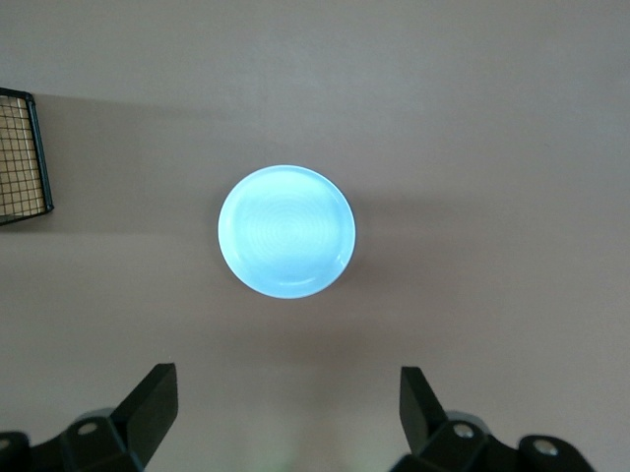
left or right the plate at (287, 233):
left
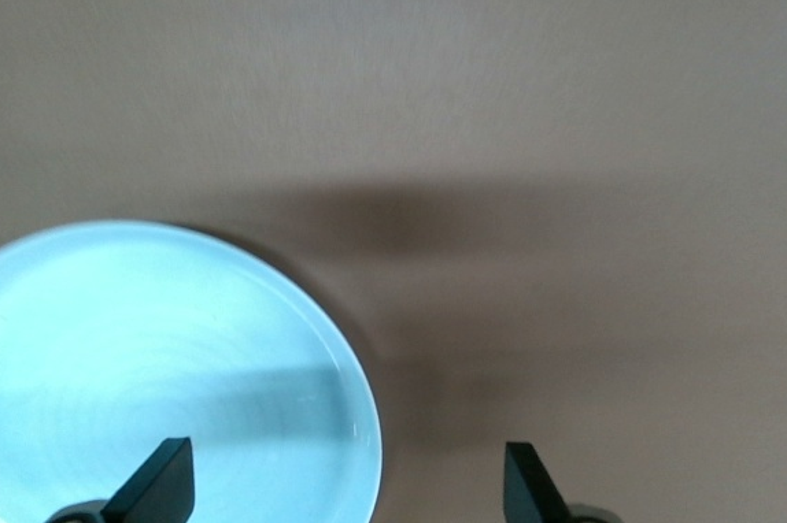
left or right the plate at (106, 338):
left
